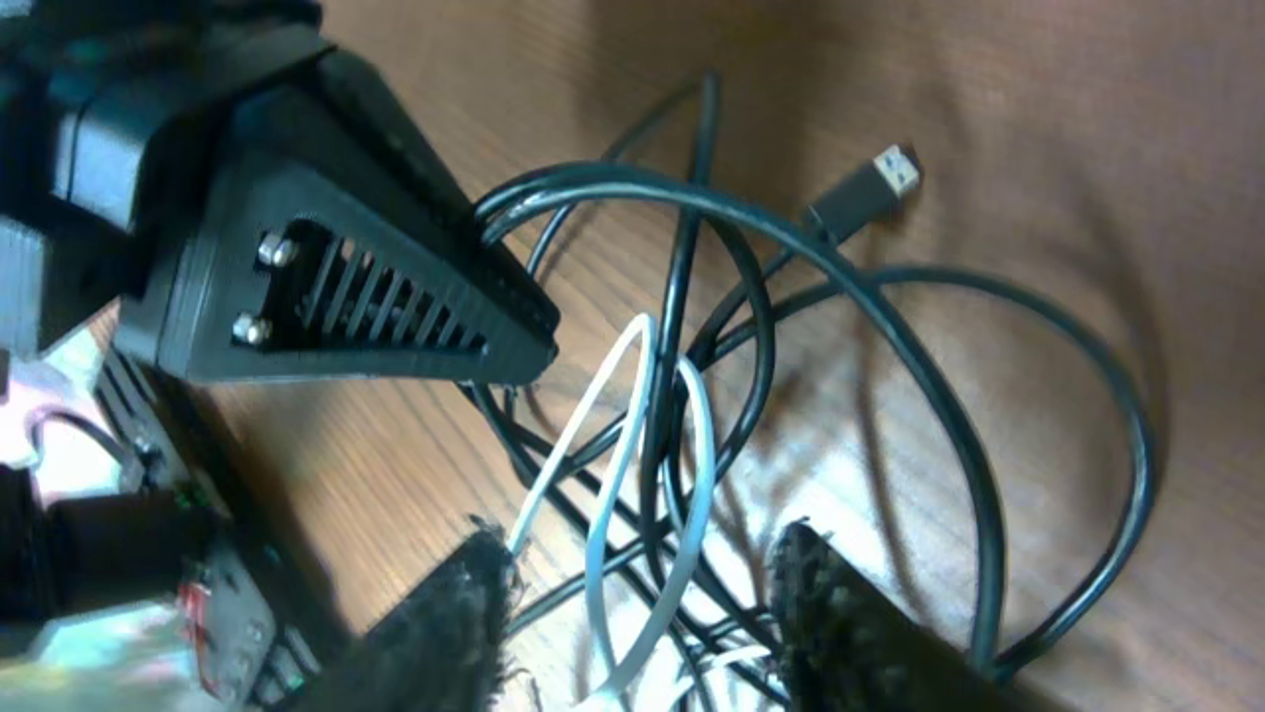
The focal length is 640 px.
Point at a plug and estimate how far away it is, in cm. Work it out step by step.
Pixel: (866, 196)
Opposite edges: (850, 174), (880, 218)
Apparent span = sqrt((880 - 850)**2 + (218 - 174)**2) = 53 px
True span ~ 1.6 cm
Depth = focal length * true span / apparent span = 640 * 1.6 / 53 = 19.3 cm
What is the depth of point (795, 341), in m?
0.21
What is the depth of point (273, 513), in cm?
36.7
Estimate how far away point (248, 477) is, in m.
0.39
